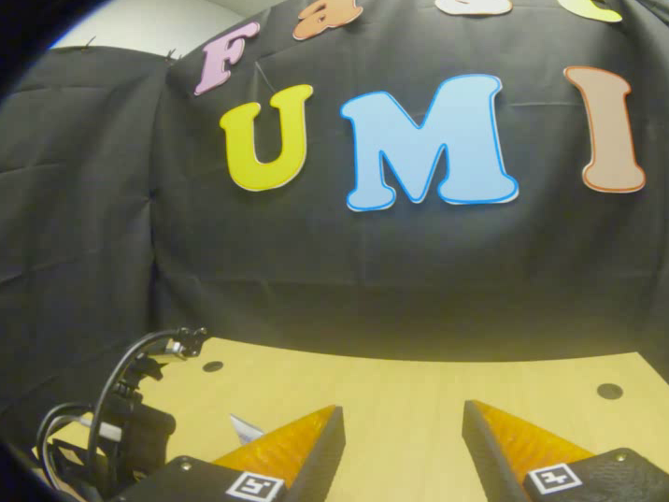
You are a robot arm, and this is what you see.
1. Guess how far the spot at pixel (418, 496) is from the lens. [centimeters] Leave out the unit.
22.8
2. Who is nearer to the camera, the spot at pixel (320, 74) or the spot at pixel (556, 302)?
spot at pixel (556, 302)
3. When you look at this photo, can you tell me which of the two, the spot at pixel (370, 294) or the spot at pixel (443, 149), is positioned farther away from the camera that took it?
spot at pixel (370, 294)
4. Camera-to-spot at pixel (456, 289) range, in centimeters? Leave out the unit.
54.5
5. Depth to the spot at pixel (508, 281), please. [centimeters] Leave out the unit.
48.9
